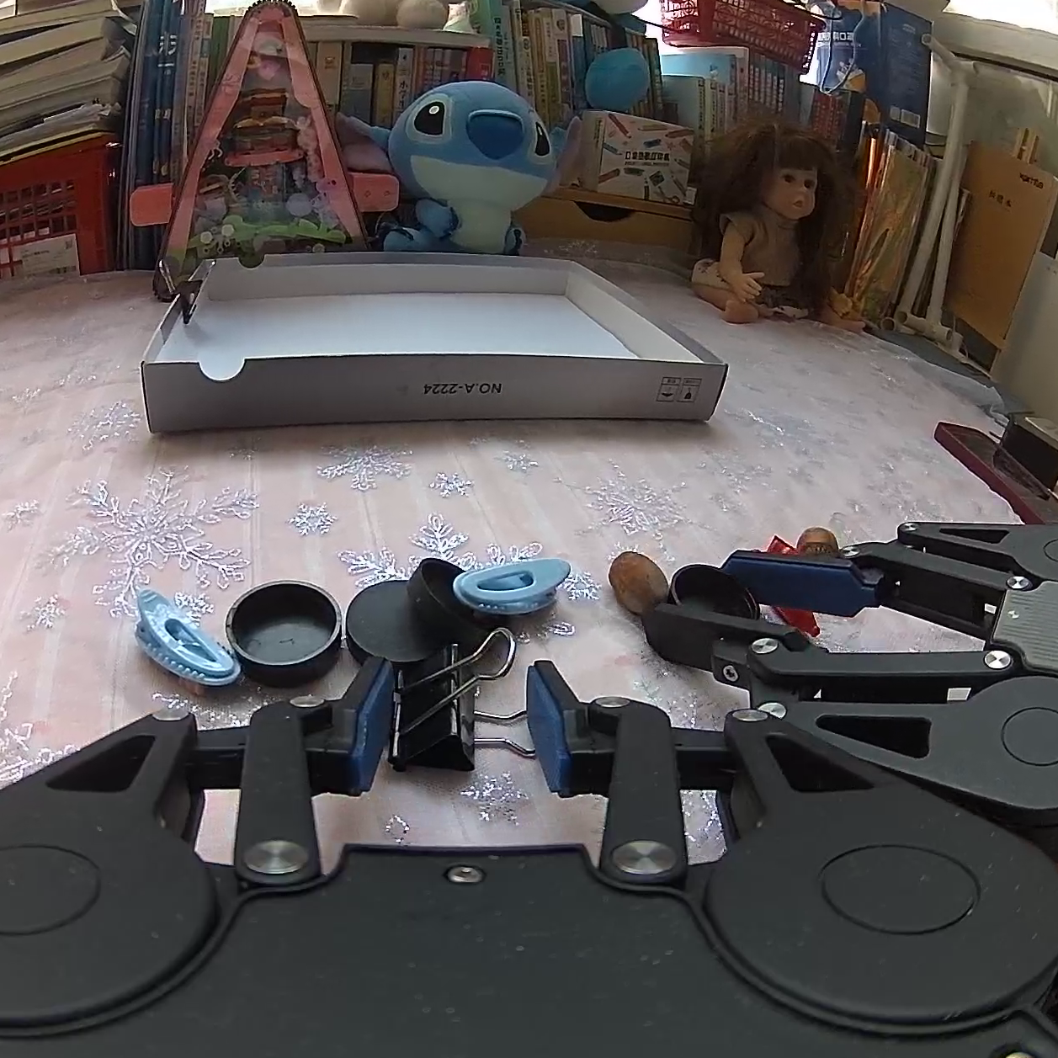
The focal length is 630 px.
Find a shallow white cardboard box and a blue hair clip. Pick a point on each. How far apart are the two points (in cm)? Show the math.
Shallow white cardboard box: at (363, 337), depth: about 38.4 cm
Blue hair clip: at (521, 587), depth: about 19.6 cm
Difference across the image: about 16.1 cm
Depth difference = 38.4 - 19.6 = 18.8 cm
Distance = sqrt(difference across the image^2 + depth difference^2) = sqrt(16.1^2 + 18.8^2) = 24.8 cm
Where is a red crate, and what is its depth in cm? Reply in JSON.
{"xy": [769, 25], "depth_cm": 53.5}
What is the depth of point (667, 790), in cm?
7.3
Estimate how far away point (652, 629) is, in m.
0.191
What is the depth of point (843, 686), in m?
0.125
